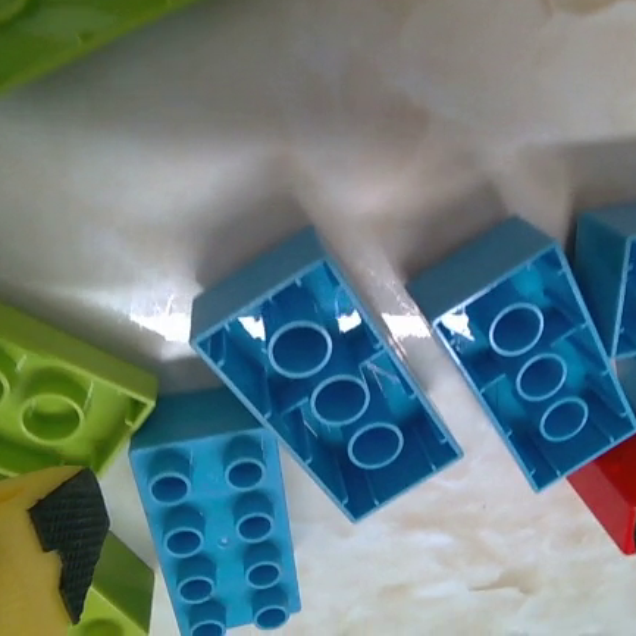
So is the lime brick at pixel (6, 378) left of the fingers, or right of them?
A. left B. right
A.
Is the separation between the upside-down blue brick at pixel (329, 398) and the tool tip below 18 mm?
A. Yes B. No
B.
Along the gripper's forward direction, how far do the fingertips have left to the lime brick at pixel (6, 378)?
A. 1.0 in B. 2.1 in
A.
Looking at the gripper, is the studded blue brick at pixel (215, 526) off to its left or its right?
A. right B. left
B.
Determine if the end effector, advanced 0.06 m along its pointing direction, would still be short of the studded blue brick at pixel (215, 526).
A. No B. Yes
A.
